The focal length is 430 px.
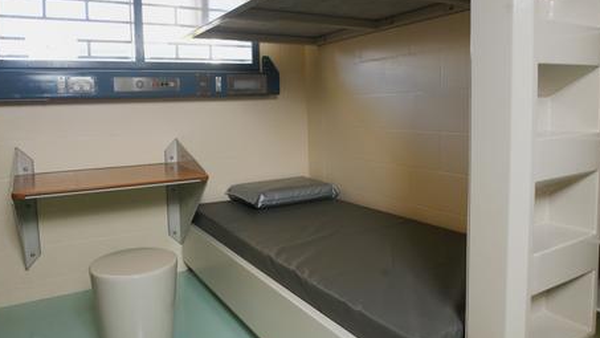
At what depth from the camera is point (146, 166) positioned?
263 cm

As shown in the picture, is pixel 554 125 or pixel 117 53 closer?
pixel 554 125

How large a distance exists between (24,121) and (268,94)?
147 cm

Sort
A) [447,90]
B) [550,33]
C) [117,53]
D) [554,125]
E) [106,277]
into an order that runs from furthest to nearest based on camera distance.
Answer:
1. [117,53]
2. [447,90]
3. [106,277]
4. [554,125]
5. [550,33]

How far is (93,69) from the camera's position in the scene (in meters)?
2.41

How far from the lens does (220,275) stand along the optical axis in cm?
230

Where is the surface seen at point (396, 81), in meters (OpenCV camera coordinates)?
(0.54, -0.49, 2.42)

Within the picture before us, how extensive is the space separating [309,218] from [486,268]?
51.7 inches

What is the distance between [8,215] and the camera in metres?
2.35

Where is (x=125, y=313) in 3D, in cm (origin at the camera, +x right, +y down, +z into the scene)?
(-67, 55, 165)

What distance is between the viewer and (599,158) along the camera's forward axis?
130cm

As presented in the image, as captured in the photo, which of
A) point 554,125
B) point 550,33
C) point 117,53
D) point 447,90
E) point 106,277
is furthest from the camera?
point 117,53

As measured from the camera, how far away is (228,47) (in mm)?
2983

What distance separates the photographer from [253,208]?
262cm

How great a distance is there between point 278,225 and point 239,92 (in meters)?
1.03

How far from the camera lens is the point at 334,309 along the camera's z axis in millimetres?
1443

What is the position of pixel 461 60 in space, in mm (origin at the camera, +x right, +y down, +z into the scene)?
(756, -511, 2038)

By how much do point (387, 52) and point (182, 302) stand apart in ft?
5.98

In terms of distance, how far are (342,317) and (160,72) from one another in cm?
185

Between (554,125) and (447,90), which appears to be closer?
(554,125)

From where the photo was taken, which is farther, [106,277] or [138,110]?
[138,110]

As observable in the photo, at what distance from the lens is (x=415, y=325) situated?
123 cm

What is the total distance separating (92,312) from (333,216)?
1.40 m
